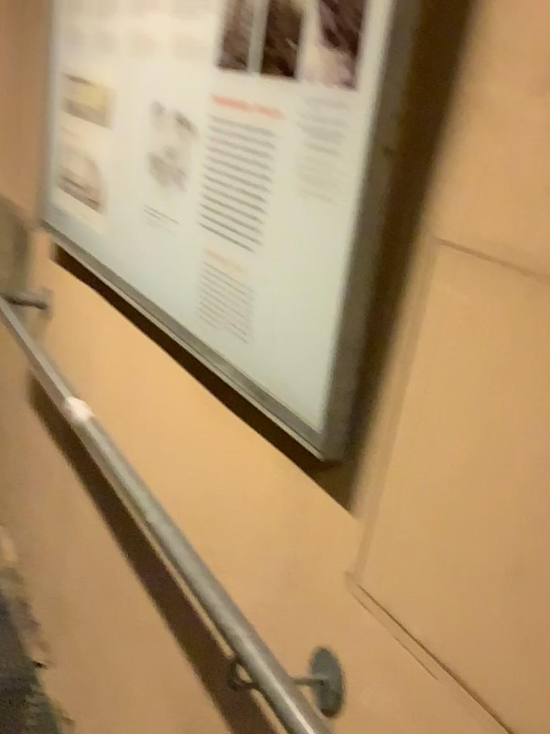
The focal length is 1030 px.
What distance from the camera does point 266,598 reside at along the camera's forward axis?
1619 millimetres

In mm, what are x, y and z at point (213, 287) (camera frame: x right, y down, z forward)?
(-108, -140, 1825)

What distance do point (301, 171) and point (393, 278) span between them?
28 centimetres

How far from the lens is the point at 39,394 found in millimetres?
2850

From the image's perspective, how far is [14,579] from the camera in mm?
3191

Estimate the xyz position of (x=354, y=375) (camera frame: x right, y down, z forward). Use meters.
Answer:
(0.12, 0.01, 1.52)

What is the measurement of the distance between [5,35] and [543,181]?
3.24 metres

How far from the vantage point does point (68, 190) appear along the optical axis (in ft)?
8.23

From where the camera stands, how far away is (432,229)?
130 centimetres

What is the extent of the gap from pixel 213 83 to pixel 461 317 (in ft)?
2.92

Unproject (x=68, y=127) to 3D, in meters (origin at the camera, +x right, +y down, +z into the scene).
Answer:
(-0.50, -0.58, 2.51)

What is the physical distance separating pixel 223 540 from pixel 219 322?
0.38 metres

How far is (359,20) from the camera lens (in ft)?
4.70

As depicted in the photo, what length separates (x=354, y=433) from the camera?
5.02 feet

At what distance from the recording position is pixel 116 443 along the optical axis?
222 cm

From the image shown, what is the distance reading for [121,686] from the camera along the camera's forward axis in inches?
89.2
